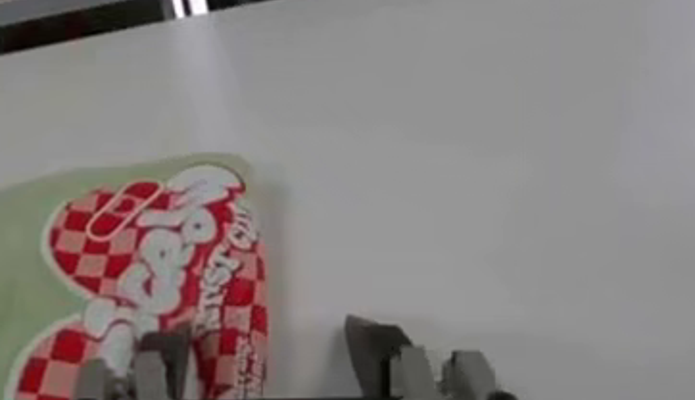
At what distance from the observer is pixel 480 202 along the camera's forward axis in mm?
292

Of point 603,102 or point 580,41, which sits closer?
point 603,102

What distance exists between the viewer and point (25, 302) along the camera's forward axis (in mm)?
235

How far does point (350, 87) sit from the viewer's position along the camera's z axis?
0.39 metres

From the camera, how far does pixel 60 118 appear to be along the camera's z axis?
39.9cm

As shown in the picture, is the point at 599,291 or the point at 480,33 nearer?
the point at 599,291

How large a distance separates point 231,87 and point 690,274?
27.3 centimetres

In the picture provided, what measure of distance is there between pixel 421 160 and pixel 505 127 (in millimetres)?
51

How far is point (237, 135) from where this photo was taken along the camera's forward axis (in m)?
0.36

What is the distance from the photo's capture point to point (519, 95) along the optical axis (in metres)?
0.37

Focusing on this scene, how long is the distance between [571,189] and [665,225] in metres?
0.04

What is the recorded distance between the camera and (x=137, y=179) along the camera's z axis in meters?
0.28

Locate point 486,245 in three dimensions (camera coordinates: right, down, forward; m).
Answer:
(0.055, 0.018, 0.268)

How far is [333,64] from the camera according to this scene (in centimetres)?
42.3

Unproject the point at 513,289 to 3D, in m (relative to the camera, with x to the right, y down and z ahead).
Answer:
(0.060, 0.033, 0.246)

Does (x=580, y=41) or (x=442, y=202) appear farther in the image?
(x=580, y=41)

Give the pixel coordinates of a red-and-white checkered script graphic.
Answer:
[144,306]

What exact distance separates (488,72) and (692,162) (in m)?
0.13
